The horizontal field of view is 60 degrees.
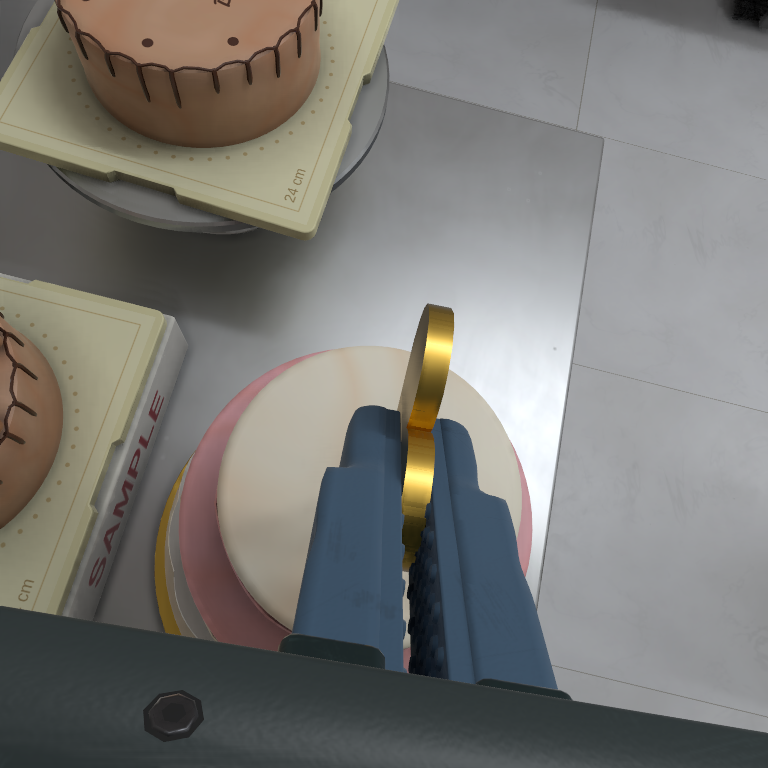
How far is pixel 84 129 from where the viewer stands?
18.20 inches

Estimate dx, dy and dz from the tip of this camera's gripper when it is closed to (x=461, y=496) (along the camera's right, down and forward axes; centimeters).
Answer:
(0.9, 0.5, -3.4)

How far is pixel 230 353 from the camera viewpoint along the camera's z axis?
0.551m

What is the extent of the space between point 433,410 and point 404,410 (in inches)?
0.58

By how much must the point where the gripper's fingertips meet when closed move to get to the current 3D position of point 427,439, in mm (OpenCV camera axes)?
(4, -5, -26)

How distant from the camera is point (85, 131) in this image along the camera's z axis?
1.515ft

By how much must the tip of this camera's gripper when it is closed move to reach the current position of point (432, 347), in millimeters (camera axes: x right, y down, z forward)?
(5, -22, -26)

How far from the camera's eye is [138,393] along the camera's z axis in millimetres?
463

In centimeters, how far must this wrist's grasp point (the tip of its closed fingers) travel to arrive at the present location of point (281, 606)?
7.9

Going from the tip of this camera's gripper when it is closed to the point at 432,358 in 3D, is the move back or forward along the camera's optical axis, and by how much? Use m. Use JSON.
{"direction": "back", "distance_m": 0.026}

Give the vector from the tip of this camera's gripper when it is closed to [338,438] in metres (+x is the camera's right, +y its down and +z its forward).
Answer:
(-0.019, 0.003, 0.066)

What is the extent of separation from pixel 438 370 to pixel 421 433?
0.043 feet

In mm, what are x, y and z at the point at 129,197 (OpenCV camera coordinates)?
(-177, -130, 463)

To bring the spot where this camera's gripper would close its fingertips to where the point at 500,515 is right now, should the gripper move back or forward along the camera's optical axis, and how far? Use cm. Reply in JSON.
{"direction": "back", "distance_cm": 3.7}

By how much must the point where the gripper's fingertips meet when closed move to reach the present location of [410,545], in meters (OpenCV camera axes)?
(0.000, 0.014, -0.033)

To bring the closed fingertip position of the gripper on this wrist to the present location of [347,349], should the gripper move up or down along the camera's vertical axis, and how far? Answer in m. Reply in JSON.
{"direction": "up", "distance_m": 0.027}

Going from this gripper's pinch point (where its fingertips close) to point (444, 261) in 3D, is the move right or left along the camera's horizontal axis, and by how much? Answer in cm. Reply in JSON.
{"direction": "right", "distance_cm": 5.0}

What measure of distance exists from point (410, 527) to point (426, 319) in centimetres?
4.2

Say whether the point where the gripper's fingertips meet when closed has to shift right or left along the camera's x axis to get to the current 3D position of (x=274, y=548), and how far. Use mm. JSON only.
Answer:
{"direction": "left", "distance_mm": 38}

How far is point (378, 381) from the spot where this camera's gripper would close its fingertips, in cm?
7.6
